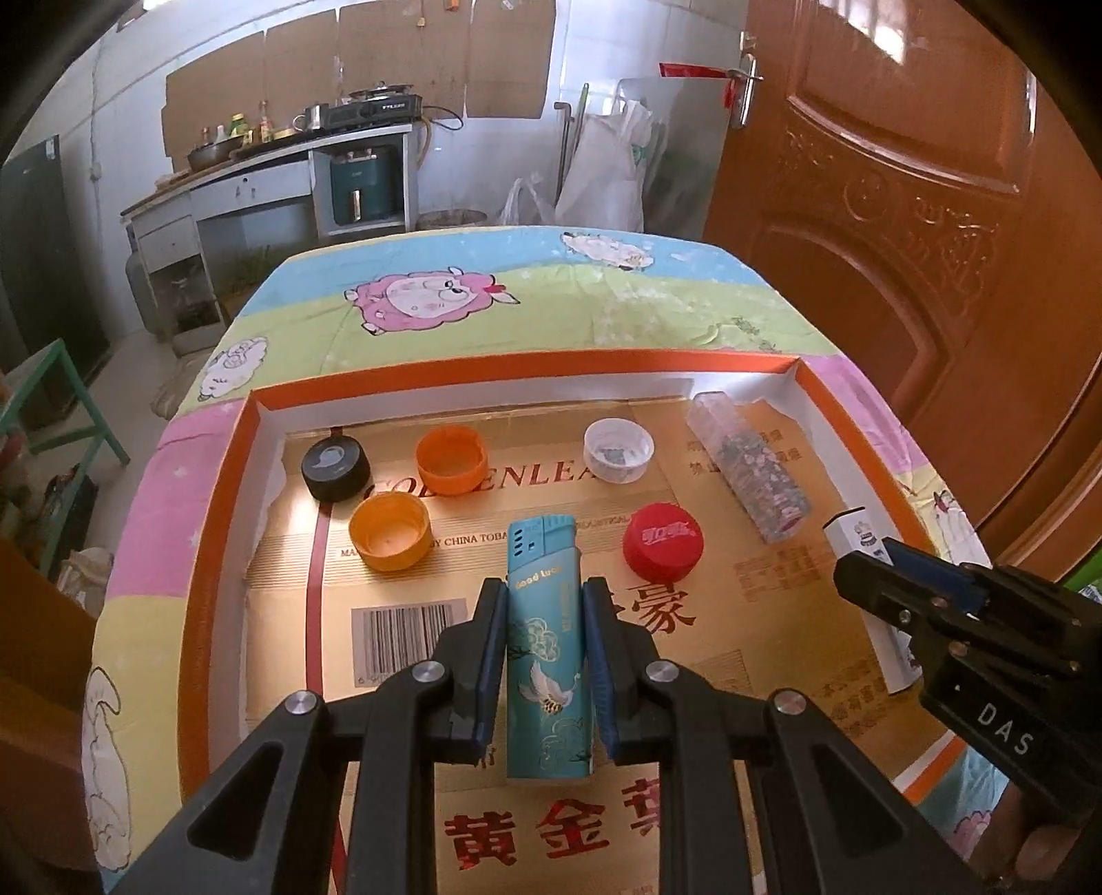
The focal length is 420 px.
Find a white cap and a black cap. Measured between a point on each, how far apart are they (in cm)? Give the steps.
White cap: at (618, 451), depth ~ 17.9 cm
Black cap: at (336, 469), depth ~ 15.9 cm
Offset across the image ~ 11.7 cm
Depth offset = 17.9 - 15.9 = 2.0 cm
Distance = sqrt(offset across the image**2 + depth offset**2) = sqrt(11.7**2 + 2.0**2) = 11.9 cm
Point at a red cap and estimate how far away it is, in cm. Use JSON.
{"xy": [662, 549], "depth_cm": 14.5}
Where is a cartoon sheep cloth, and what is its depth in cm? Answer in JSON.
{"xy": [428, 303], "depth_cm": 28.0}
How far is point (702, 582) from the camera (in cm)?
15.2
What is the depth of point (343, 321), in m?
0.261
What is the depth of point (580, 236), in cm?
40.0
